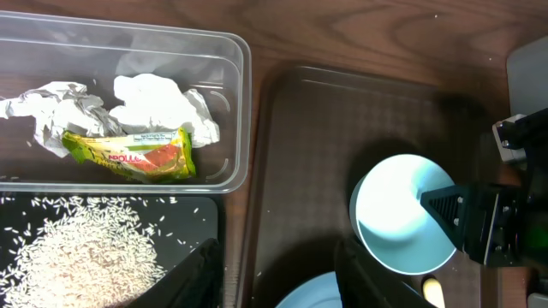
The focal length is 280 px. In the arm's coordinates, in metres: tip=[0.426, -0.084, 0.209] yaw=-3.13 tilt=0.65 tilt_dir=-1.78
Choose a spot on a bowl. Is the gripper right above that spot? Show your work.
Bowl: at (398, 231)
Spot straight below the gripper: (243, 218)
Error right in the image ≈ 0.179 m
Error up in the image ≈ -0.014 m
Image right, in the arm's axes = (cos(yaw), sin(yaw)) = (cos(-3.13), sin(-3.13)) = (-1.000, -0.012)
Image up, in the arm's axes = (-sin(yaw), cos(yaw)) = (0.012, -1.000)
Move = error right × image right + error up × image up = 0.179 × (-1.000, -0.012) + (-0.014) × (0.012, -1.000) = (-0.179, 0.012) m
Goal = tip + move = (0.426, -0.084) + (-0.179, 0.012) = (0.247, -0.072) m
Distance to move = √((-0.179)² + 0.012²) = 0.179 m
Lined up (within 0.02 m)? 0.179 ≥ 0.02, so no
